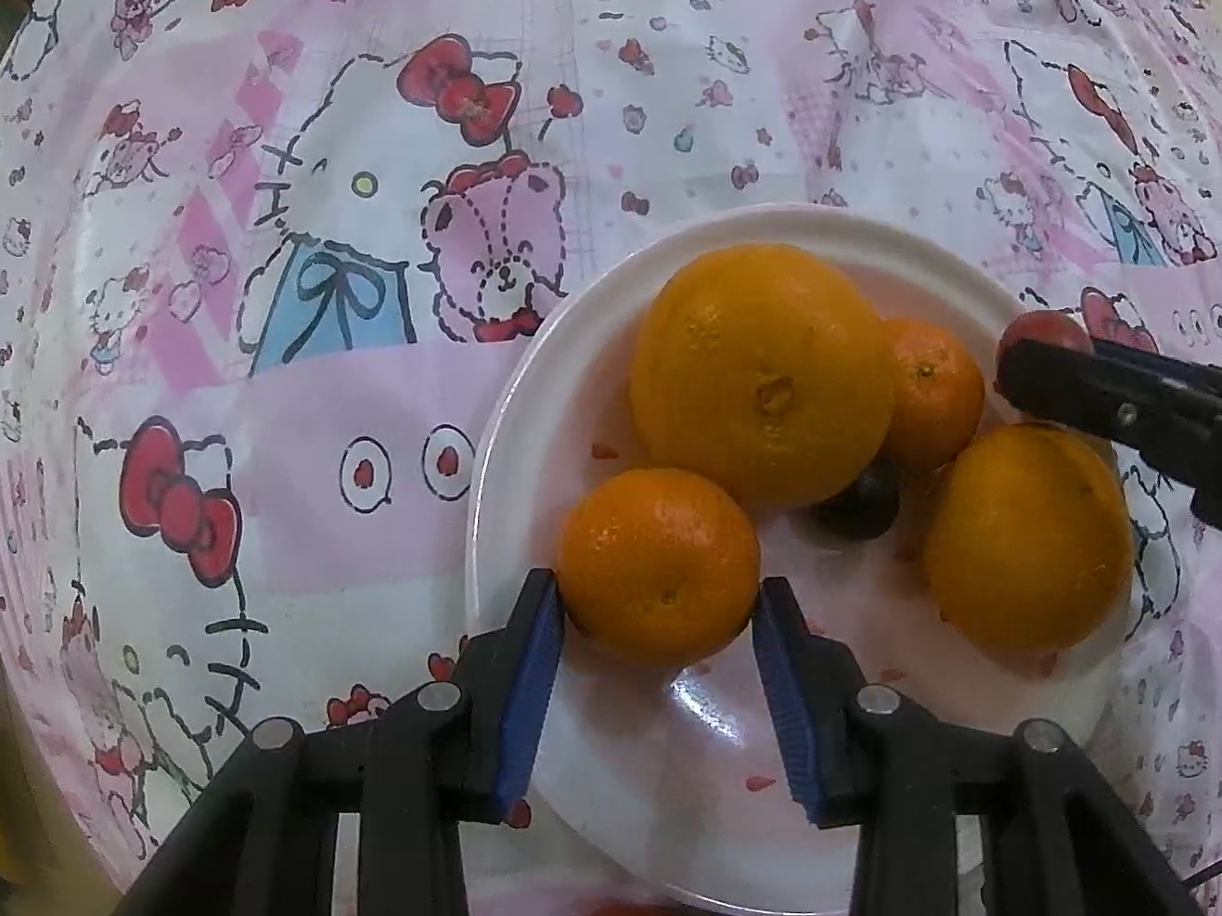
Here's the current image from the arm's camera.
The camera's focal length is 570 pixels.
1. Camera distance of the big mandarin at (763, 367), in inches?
4 in
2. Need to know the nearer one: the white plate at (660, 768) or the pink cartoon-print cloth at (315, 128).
The white plate
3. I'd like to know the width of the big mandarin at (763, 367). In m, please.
0.06 m
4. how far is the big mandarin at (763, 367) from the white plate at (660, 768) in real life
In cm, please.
10 cm
